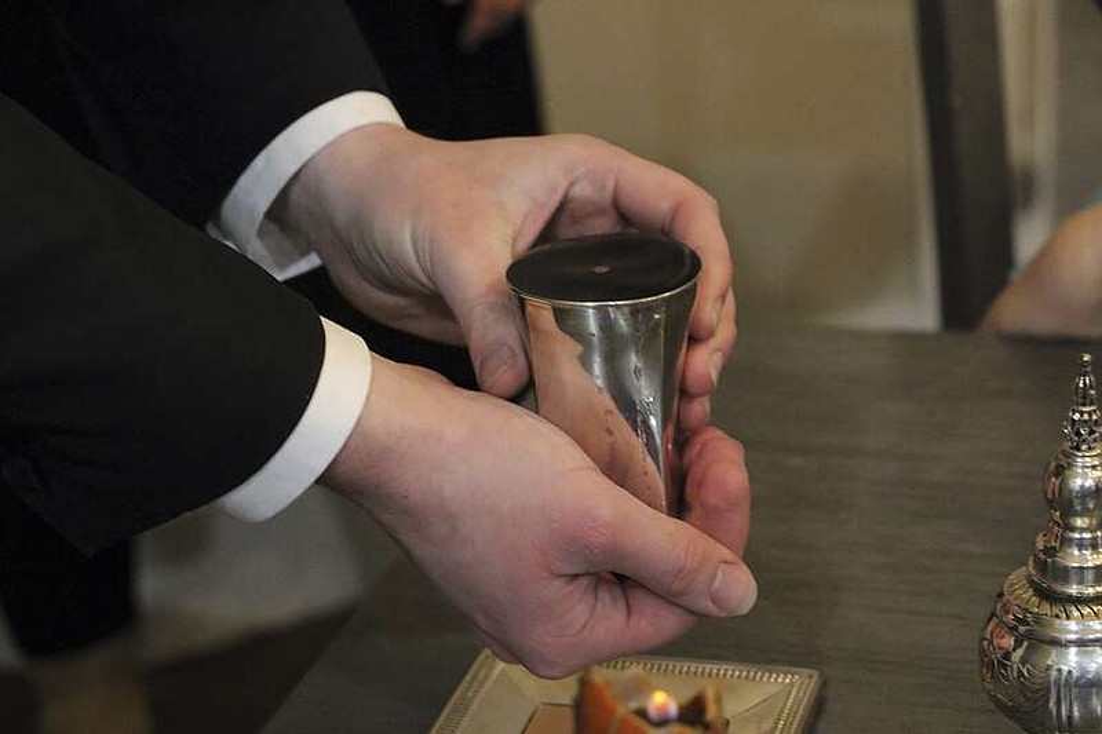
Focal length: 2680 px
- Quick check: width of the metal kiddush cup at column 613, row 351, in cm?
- 4.9cm
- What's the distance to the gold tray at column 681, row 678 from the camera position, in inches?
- 34.6in
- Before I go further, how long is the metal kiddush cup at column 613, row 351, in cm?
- 8.6cm
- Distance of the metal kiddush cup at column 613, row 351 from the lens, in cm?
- 82.8cm
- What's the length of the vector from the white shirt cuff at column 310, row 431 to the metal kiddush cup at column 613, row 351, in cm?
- 10.6cm
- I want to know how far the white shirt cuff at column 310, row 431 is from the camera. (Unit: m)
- 0.863m
